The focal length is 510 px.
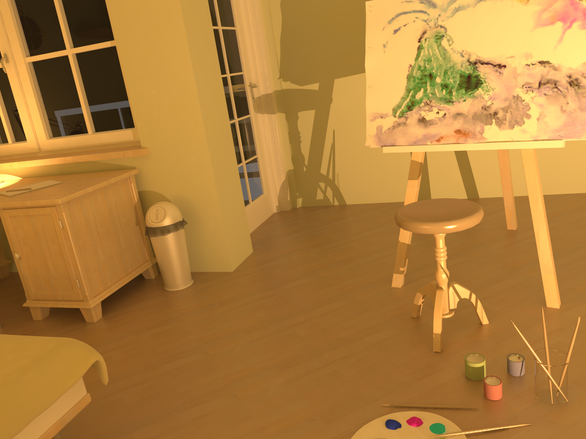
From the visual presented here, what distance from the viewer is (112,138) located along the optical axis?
3.35 meters

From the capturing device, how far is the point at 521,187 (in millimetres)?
3840

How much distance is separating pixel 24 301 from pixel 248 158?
1856mm

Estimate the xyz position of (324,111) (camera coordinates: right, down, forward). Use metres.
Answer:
(0.26, -0.88, 4.14)

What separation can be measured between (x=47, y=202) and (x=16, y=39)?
1434 mm

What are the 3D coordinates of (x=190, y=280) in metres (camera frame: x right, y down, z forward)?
(-0.63, 0.38, 3.14)

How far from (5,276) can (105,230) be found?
1413mm

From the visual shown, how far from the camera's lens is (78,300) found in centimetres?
280

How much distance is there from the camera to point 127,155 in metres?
3.15

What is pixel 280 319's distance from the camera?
252cm

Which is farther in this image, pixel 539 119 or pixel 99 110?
pixel 99 110

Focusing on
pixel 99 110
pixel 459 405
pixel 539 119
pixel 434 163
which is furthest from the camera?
pixel 434 163

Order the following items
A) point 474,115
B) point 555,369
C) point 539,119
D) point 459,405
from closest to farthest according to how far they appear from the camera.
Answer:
point 555,369
point 459,405
point 539,119
point 474,115

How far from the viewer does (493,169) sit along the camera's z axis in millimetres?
3865

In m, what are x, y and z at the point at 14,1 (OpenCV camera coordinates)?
(-1.80, -1.41, 3.29)

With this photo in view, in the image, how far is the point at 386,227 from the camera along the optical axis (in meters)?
3.61

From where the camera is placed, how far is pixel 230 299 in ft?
9.32

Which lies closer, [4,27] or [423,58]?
[423,58]

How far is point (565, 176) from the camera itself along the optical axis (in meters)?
3.72

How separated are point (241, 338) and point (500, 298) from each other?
1241 mm

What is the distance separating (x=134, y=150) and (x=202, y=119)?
50 cm

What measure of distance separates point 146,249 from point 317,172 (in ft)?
5.48

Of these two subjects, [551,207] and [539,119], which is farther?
[551,207]
